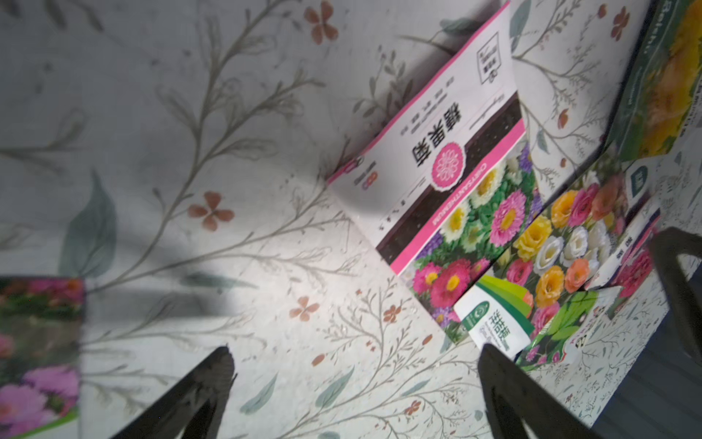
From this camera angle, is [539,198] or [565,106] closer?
[565,106]

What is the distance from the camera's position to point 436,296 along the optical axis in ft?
0.531

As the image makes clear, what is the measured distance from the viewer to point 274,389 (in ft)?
0.437

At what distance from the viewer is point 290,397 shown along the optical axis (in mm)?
140

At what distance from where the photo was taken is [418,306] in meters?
0.162

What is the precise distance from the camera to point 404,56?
0.342ft

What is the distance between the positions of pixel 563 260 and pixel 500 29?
0.200 metres

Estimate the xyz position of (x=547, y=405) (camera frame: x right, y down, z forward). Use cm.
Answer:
(5.2, 4.6, 6.5)

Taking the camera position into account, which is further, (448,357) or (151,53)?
(448,357)

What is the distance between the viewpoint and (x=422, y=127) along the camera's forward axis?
4.57 inches

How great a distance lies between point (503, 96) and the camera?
13.3 centimetres

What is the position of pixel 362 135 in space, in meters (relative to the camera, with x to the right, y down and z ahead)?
(0.005, -0.035, 0.108)

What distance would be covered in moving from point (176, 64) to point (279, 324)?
105 mm

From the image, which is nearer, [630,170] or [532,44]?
[532,44]

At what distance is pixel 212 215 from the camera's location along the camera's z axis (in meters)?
0.093

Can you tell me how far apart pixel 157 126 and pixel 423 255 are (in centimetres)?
13.3

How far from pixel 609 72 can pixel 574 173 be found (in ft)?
0.211
